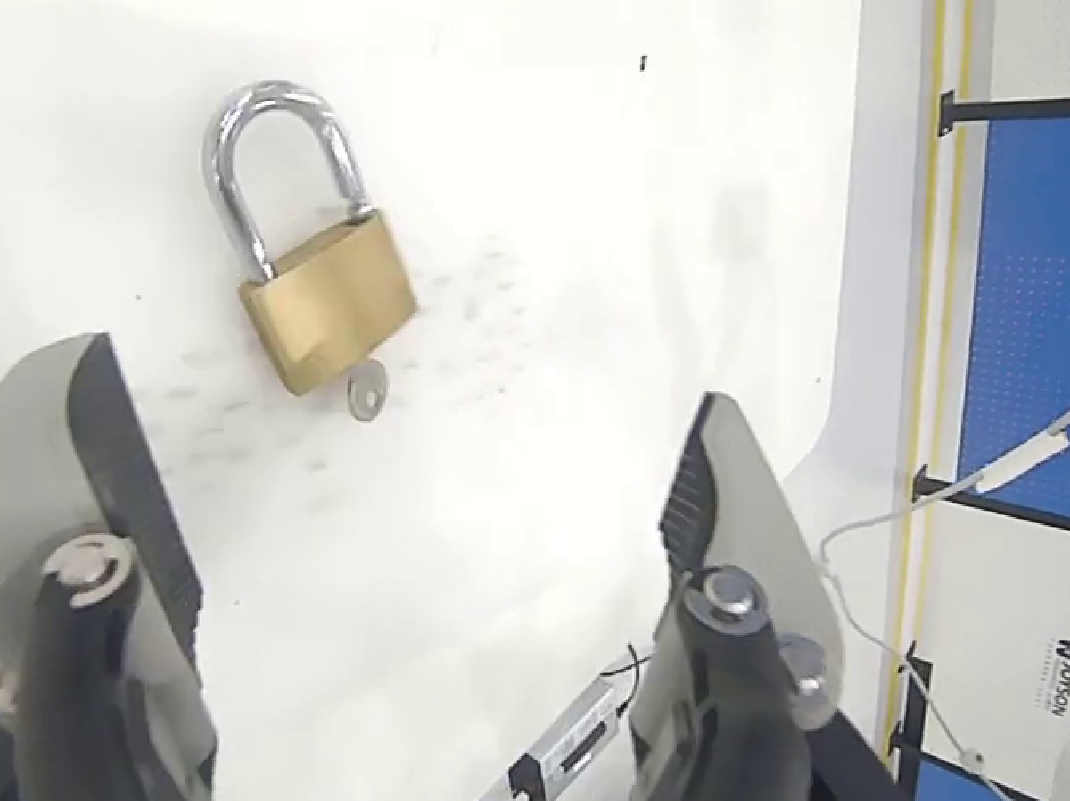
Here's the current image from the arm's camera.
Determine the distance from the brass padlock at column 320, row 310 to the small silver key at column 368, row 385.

About 3.5 cm

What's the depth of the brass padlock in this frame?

About 20.3 cm

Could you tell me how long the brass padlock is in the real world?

About 9.7 cm

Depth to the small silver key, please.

About 23.0 cm

